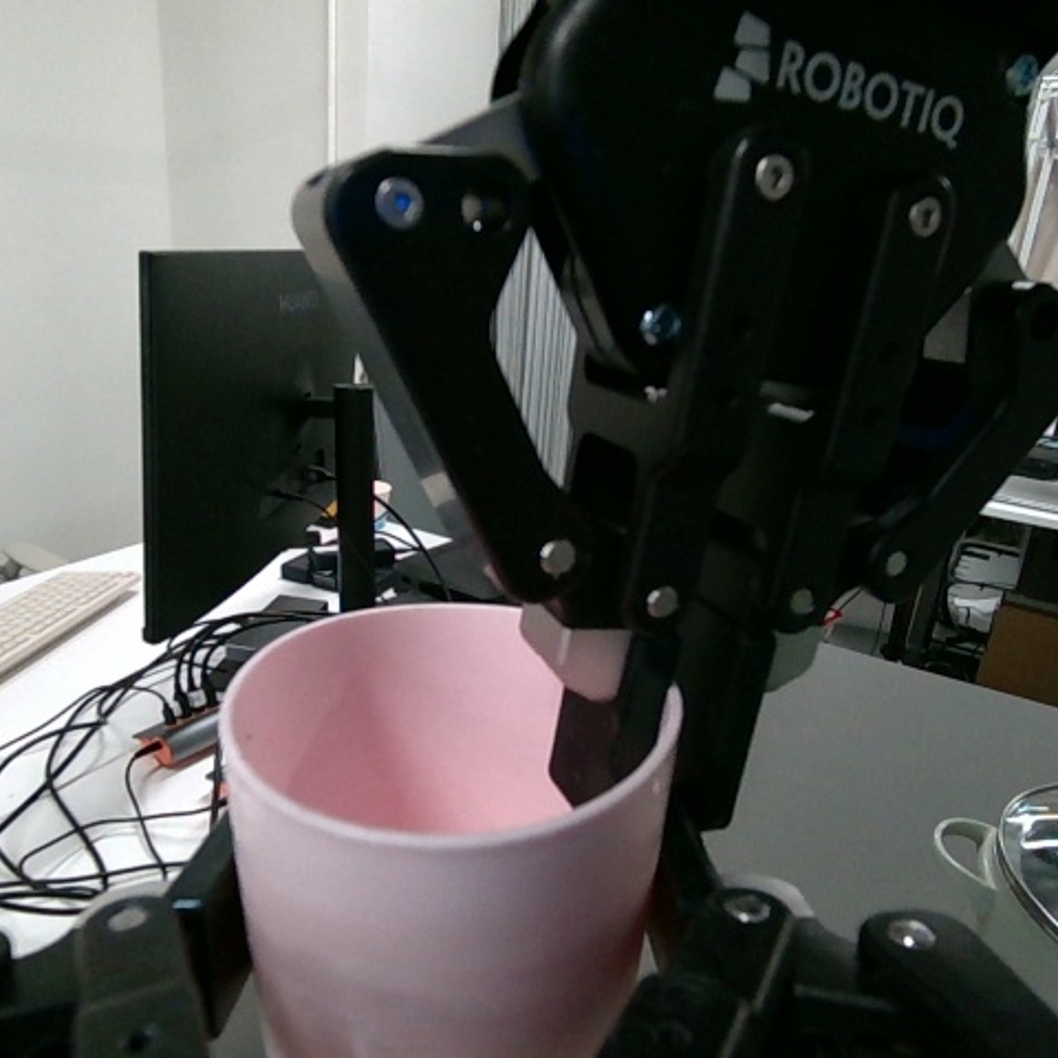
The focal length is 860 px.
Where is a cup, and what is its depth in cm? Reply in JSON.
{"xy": [446, 882], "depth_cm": 9.6}
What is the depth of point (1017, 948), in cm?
50.1
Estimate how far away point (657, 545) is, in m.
0.117
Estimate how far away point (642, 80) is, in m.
0.099
